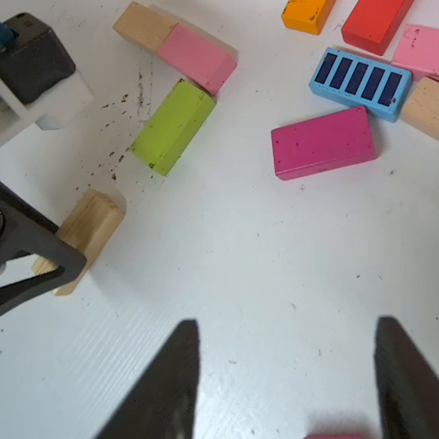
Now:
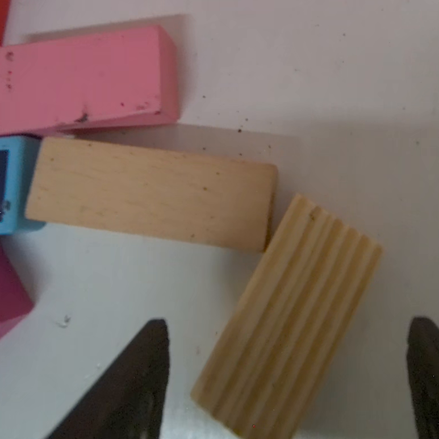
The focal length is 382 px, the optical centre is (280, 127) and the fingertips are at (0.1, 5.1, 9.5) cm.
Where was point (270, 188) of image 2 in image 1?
out of view
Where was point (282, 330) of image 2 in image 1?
out of view
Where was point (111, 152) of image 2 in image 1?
out of view
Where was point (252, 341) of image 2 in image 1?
out of view
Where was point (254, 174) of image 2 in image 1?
out of view
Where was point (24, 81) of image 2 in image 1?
[421, 45]
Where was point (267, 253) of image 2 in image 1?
out of view
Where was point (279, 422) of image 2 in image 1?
out of view
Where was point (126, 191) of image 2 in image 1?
out of view
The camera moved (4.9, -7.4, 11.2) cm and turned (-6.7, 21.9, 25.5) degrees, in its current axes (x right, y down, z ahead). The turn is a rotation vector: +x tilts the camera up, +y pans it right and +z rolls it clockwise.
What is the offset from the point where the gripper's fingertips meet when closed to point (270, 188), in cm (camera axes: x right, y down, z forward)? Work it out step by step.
Match in image 1: out of view, so can't triangulate
Depth by eye: about 12.0 cm
Right of the camera = (x - centre x) * depth / focal length = (270 - 280) * 12.0 / 382 = -0.3 cm
Down from the camera = (y - centre y) * depth / focal length = (188 - 127) * 12.0 / 382 = 1.9 cm
Offset = (right, down, depth) - fingertips = (-0.3, 1.9, 12.0) - (0.1, 5.1, 9.5) = (-0.4, -3.2, 2.5) cm
Between the fingers? no
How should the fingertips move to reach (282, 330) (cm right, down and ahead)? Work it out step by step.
Match in image 1: out of view, so can't triangulate
Depth by eye: about 10.7 cm
Right of the camera: about 0.0 cm
Down from the camera: about 5.3 cm
Offset = (right, down, depth) - fingertips = (0.0, 5.3, 10.7) - (0.1, 5.1, 9.5) = (-0.1, 0.2, 1.2) cm
Between the fingers? maybe
